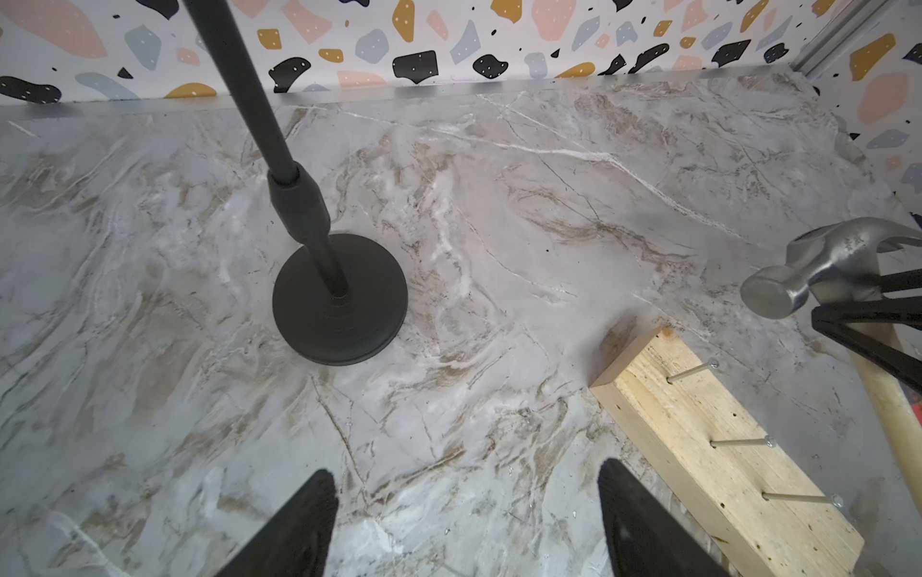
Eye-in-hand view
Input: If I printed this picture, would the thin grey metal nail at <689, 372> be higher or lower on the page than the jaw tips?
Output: Higher
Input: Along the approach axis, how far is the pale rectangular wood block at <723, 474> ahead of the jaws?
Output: Approx. 10.1 centimeters
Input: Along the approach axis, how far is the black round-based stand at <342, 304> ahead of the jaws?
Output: Approx. 17.7 centimeters
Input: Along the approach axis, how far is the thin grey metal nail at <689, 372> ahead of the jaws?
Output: Approx. 14.8 centimeters
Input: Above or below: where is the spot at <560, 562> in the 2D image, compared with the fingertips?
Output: Below
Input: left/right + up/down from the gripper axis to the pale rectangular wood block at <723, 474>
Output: Right: 20.4 centimeters and down: 13.3 centimeters
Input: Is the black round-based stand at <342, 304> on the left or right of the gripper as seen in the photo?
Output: Left
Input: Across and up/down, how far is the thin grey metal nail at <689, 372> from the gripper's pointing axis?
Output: Right: 19.1 centimeters and down: 8.0 centimeters
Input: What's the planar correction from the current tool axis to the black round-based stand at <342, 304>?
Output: Left: 9.4 centimeters and down: 3.7 centimeters
